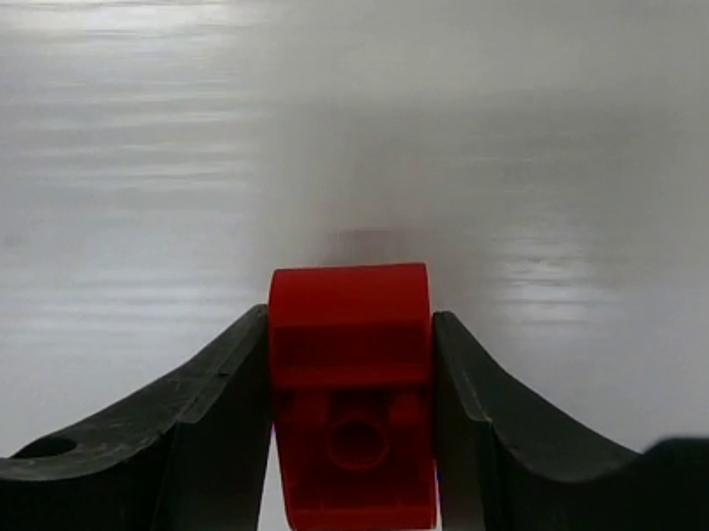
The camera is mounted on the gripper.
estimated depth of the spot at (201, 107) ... 0.153 m.
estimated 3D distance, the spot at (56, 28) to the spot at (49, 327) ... 0.073 m.
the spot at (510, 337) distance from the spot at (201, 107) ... 0.094 m.
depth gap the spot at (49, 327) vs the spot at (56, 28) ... 0.028 m.
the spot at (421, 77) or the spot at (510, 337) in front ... The spot at (421, 77).
